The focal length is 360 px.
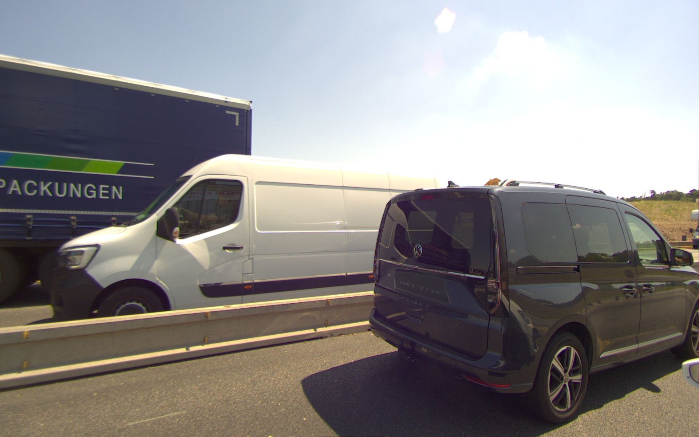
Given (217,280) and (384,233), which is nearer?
(384,233)

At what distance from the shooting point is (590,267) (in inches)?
127

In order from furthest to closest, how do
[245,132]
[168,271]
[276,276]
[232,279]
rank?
[245,132] → [276,276] → [232,279] → [168,271]

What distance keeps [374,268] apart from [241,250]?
10.8ft

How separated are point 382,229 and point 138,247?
165 inches

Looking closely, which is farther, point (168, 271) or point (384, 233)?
point (168, 271)

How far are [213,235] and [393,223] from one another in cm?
340

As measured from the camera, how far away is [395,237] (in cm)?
215

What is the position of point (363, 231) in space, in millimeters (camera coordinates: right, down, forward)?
(65, 55, 1964)

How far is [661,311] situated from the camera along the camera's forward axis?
369cm

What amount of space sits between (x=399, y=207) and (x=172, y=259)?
3502 mm

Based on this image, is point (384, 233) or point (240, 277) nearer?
point (384, 233)

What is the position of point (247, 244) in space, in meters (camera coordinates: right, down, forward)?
(-1.44, 0.32, 4.95)

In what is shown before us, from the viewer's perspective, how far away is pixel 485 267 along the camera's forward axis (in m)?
2.34

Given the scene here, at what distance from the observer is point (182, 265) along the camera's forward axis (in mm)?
4518

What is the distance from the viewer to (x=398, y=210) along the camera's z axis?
2142mm

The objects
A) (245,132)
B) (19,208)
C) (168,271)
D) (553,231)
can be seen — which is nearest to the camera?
(553,231)

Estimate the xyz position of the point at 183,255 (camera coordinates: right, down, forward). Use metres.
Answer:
(-2.13, 0.41, 4.54)

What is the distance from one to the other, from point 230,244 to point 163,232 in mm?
972

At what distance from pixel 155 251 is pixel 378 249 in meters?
3.98

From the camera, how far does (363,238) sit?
2161 millimetres

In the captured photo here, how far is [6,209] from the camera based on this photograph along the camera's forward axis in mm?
5911

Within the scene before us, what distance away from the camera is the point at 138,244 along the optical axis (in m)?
5.10
